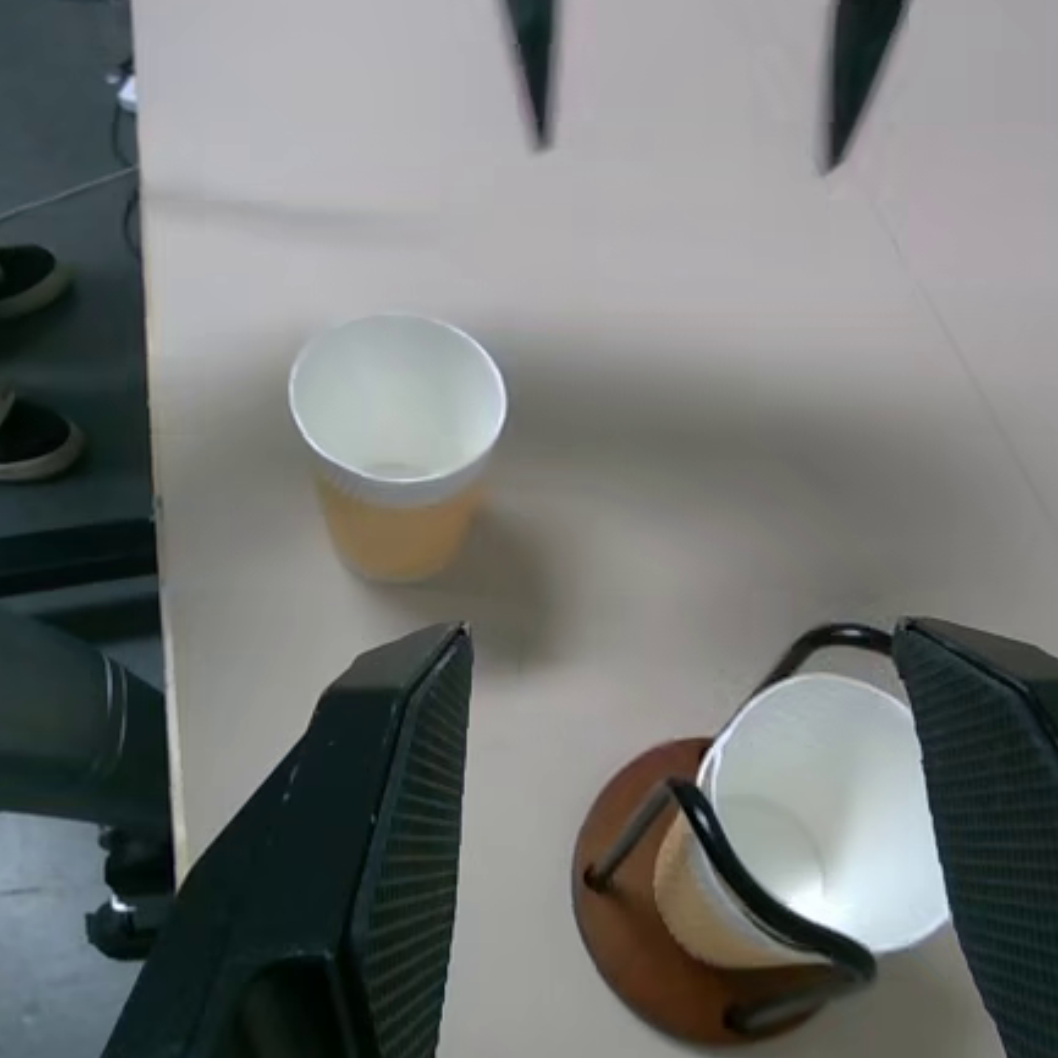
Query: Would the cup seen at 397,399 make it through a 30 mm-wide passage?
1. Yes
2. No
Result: 2.
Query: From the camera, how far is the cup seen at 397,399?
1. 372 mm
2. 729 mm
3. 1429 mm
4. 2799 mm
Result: 1.
